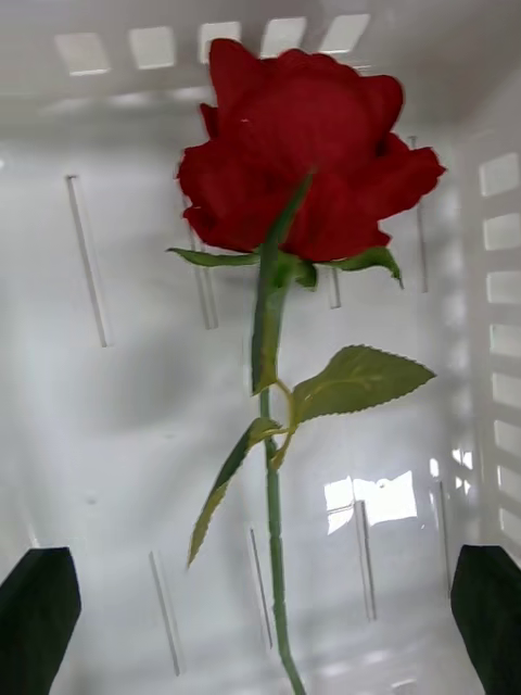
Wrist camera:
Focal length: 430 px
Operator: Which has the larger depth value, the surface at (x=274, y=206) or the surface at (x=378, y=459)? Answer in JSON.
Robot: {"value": "surface at (x=378, y=459)"}
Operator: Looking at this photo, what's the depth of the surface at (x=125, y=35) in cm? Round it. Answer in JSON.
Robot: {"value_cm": 14}
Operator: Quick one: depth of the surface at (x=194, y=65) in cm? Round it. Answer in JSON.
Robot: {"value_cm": 16}
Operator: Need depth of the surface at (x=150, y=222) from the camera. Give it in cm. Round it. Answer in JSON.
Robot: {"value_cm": 19}
